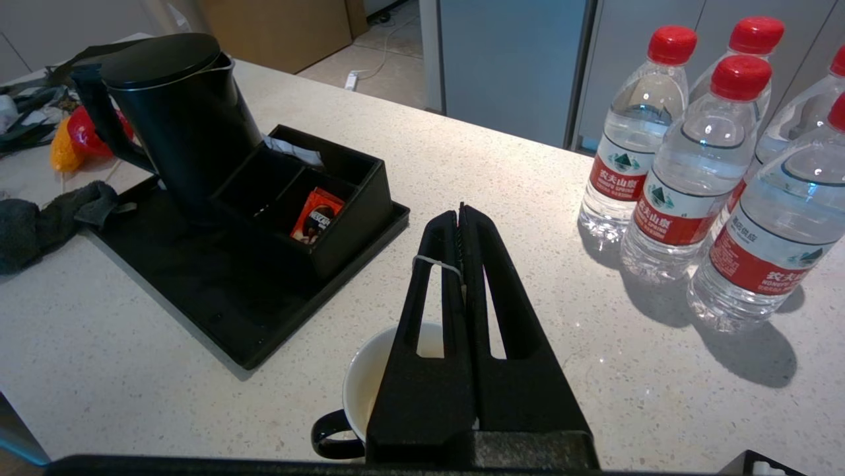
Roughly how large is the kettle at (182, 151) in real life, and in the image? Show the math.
Actual size ≈ 21.0 cm
Edge pixels: (141, 41), (210, 224)
Size in the image = √((210 − 141)² + (224 − 41)²) = 196 px
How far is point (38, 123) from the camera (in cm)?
73.5
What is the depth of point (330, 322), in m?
0.419
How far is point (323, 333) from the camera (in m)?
0.410
